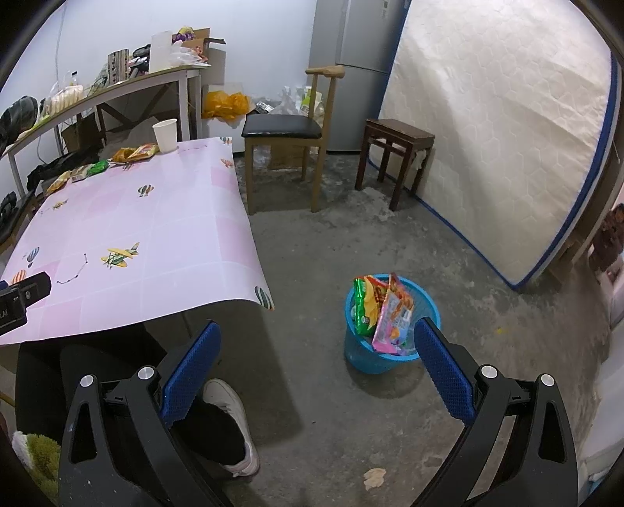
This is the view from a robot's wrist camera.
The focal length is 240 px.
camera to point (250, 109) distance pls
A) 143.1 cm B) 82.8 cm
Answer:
A
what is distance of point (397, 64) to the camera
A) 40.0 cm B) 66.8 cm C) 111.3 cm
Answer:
C
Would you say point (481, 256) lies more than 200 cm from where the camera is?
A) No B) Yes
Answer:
A
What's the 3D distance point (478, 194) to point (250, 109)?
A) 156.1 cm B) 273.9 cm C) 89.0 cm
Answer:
A
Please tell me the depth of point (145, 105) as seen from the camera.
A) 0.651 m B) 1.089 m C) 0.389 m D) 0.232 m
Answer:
B
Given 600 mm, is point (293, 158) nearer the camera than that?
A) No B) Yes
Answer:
A
